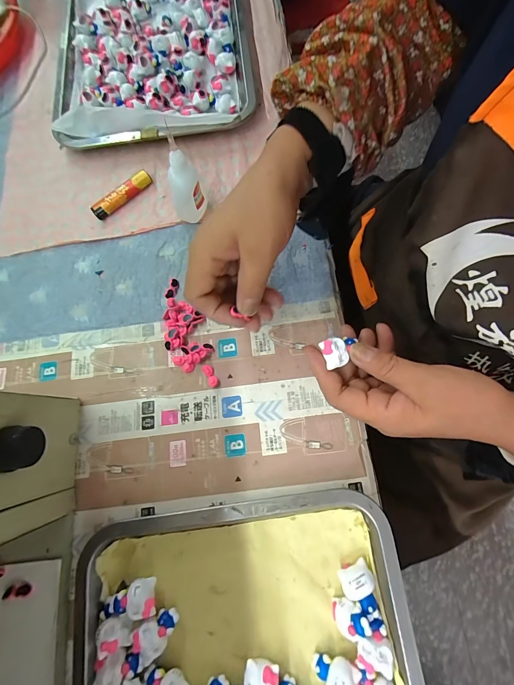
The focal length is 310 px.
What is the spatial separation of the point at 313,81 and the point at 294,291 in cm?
18.0

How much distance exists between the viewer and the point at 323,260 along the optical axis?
13.29 inches

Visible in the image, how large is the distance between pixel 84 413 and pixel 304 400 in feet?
0.730

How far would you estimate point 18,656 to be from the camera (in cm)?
27.6

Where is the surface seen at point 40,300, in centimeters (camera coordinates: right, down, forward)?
(-24.2, -4.9, 36.1)

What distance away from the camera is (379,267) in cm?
34.8

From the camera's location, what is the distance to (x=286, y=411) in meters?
0.306

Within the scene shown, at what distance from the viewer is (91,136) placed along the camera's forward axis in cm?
39.2

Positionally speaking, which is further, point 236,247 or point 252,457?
point 252,457

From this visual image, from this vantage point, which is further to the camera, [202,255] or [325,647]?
[325,647]

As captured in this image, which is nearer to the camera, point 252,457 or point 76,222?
point 252,457

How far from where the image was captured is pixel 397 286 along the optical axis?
12.86 inches

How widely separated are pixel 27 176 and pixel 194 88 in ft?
0.806

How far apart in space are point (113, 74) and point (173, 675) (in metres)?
0.644

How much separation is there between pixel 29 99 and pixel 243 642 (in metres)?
0.670

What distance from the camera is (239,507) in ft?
0.896

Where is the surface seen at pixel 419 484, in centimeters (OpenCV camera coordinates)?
(20.3, 17.5, 38.2)

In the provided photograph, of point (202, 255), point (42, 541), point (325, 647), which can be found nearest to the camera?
point (202, 255)

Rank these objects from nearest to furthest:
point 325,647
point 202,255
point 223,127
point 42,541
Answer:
point 202,255
point 325,647
point 42,541
point 223,127

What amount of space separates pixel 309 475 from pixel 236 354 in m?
0.135

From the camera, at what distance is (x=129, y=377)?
0.332 metres

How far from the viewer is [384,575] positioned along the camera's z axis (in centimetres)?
25.5

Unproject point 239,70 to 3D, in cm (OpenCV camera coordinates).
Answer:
(-2.3, -37.0, 40.0)
